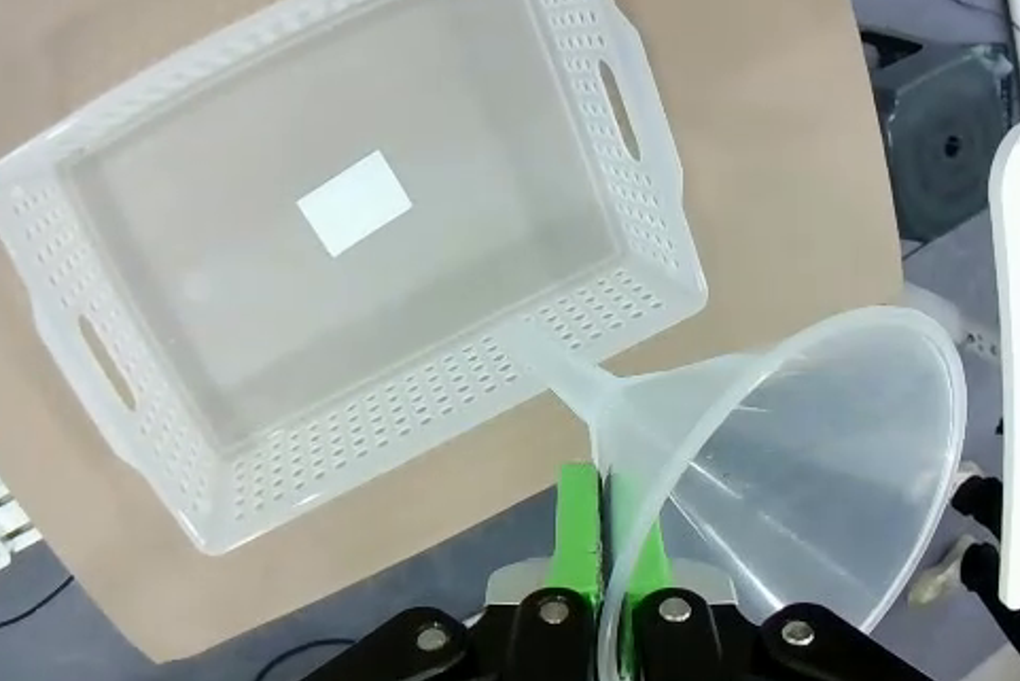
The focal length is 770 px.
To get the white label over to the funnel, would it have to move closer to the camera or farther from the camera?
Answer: closer
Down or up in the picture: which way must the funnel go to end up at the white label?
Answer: up
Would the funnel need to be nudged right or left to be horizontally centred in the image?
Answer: left
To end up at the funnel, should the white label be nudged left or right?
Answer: right
